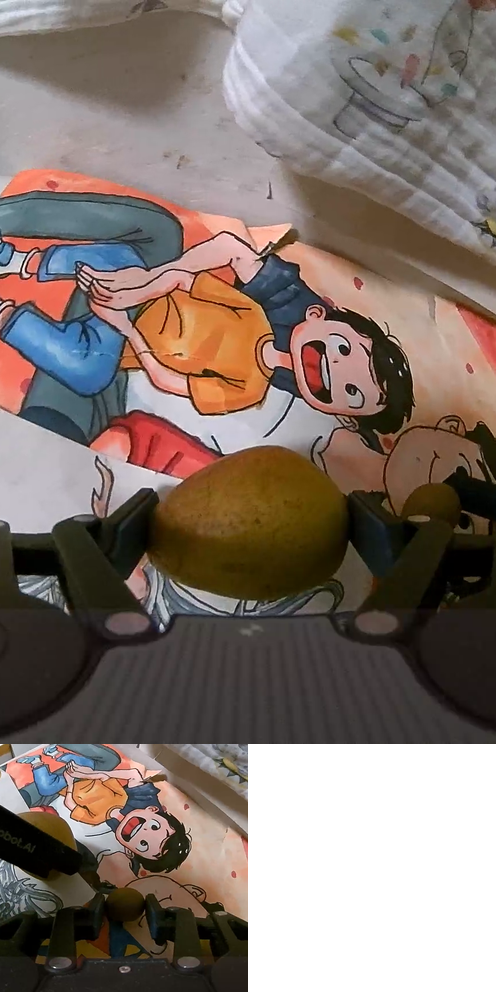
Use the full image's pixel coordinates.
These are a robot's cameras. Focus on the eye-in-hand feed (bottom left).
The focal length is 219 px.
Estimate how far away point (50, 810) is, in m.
0.23
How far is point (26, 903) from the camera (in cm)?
17.0
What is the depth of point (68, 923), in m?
0.08
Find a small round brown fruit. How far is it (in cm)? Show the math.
Pixel: (124, 904)
Opposite edges: (124, 887), (126, 921)
Apparent size = √((126 − 124)² + (921 − 887)²) = 34 px
Real size ≈ 2.3 cm
Distance = focal length × real size ÷ apparent size = 219 × 2.3 ÷ 34 = 14.8 cm
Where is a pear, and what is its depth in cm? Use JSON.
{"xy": [52, 826], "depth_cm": 16.5}
